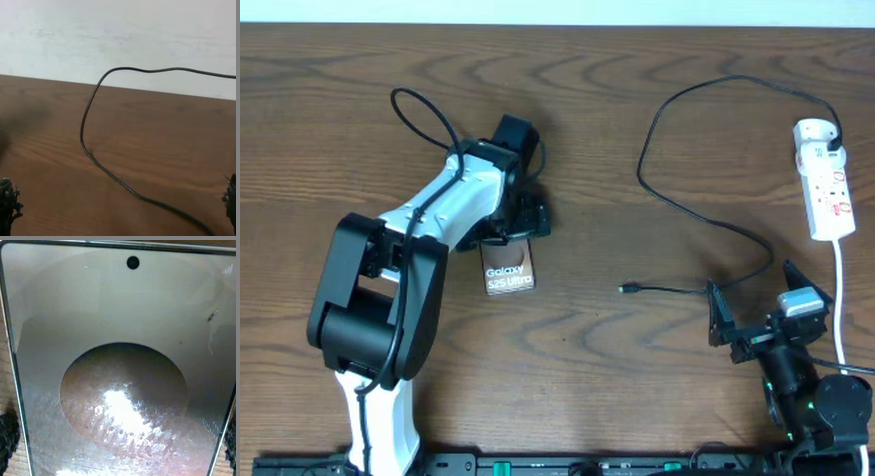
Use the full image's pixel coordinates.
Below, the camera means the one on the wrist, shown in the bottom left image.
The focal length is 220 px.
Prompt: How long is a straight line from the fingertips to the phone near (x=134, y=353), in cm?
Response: About 4.2 centimeters from the phone near (x=134, y=353).

